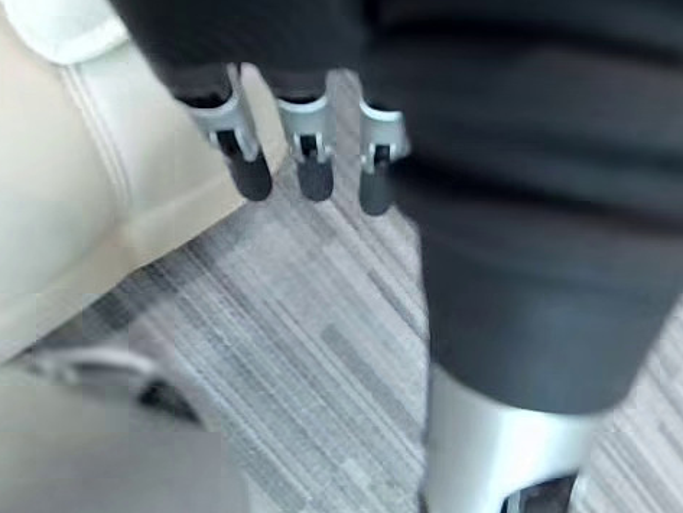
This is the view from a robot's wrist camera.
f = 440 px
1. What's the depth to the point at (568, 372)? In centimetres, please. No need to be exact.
6 cm
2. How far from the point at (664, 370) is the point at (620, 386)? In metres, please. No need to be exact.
1.02 m
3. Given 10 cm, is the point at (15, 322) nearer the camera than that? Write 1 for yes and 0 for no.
0
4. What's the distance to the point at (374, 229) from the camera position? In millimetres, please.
704 mm
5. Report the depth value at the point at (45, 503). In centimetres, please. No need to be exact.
13 cm
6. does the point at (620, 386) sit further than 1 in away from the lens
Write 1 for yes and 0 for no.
1
